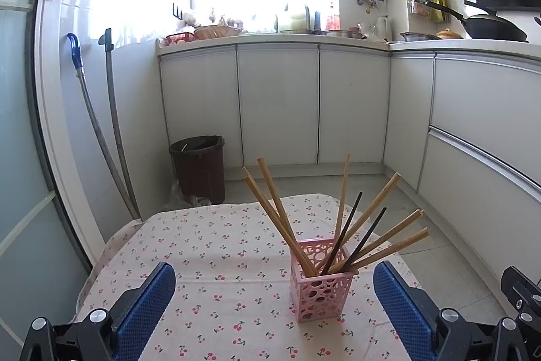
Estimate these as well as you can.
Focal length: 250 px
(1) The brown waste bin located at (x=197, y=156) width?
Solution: 22.1 cm
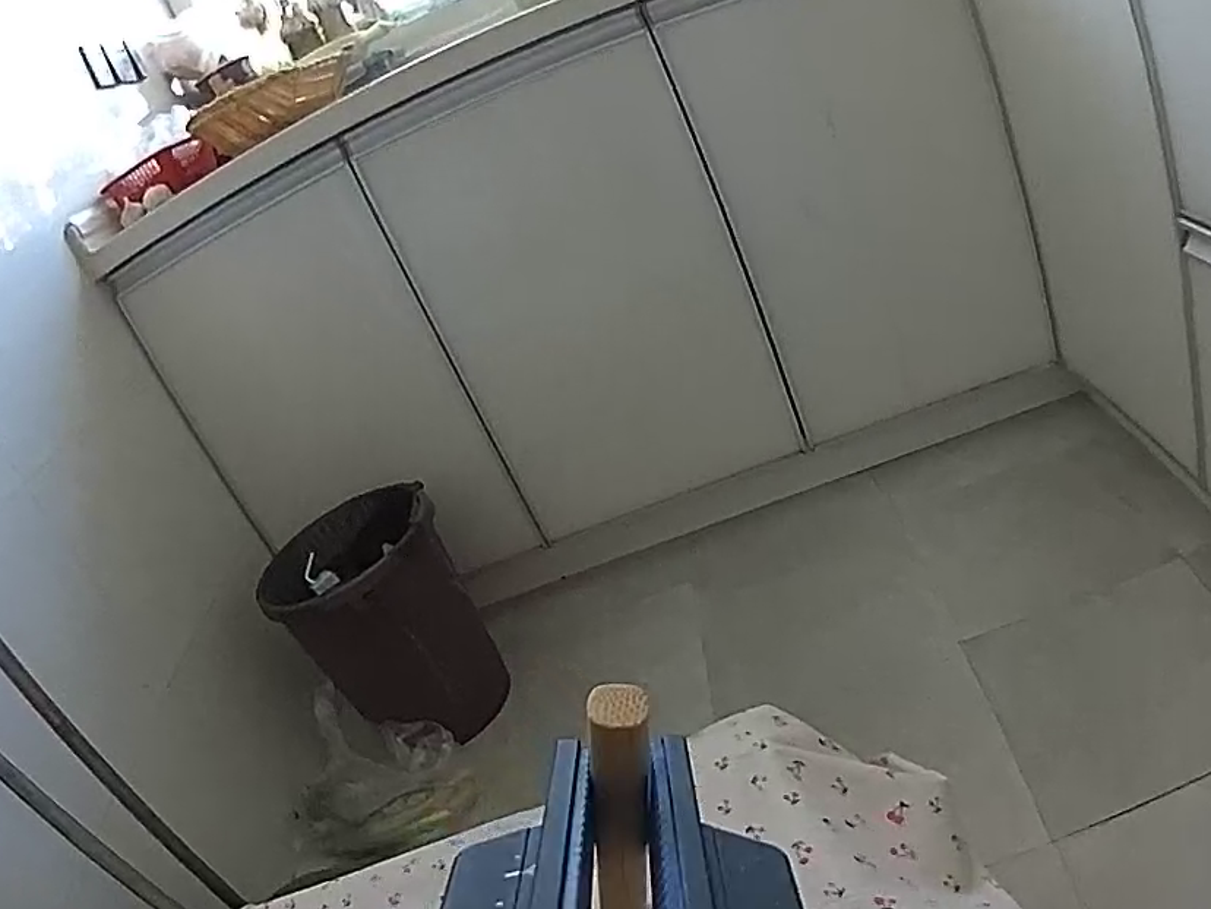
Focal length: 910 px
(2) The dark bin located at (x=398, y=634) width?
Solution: 21.2 cm
